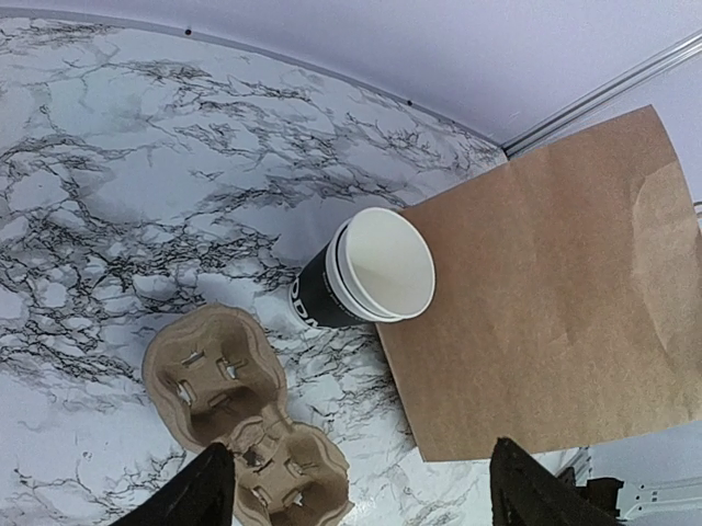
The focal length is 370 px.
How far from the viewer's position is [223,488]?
8.3 centimetres

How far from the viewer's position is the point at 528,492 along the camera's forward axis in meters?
0.067

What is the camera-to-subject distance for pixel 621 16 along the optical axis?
0.435m

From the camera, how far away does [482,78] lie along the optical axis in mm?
606

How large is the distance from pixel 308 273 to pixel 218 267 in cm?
8.8

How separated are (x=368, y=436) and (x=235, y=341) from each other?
0.175 m

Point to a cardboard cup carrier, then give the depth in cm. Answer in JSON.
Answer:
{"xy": [241, 427], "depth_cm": 25.4}

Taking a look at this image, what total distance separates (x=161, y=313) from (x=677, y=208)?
41.5cm

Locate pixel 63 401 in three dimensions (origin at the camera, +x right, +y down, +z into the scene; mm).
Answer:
(-228, 101, 211)

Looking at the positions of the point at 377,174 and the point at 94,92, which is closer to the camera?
the point at 94,92

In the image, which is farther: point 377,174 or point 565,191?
point 377,174

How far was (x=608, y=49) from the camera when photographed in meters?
0.520

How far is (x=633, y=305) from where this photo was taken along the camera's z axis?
22.5 centimetres

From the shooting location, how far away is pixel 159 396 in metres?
0.225

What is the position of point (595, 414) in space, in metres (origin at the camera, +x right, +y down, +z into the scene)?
(0.199, 0.121, 0.251)

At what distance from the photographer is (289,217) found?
392 millimetres

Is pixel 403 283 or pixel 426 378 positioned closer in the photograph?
pixel 403 283

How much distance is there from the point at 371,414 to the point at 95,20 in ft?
1.891
